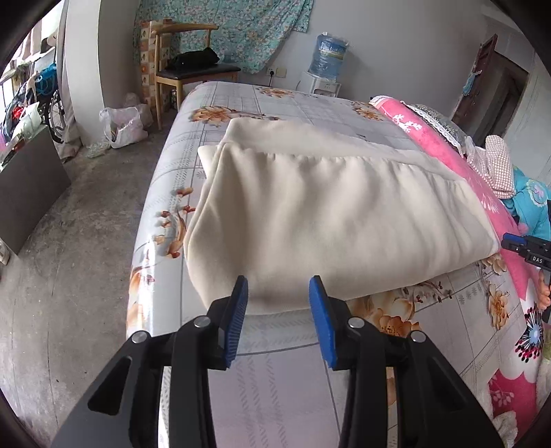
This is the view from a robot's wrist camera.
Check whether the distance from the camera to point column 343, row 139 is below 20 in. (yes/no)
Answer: yes
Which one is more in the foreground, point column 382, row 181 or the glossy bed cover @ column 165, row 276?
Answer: the glossy bed cover @ column 165, row 276
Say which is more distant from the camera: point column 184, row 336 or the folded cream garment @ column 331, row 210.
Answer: the folded cream garment @ column 331, row 210
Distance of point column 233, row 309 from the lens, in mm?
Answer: around 86 mm
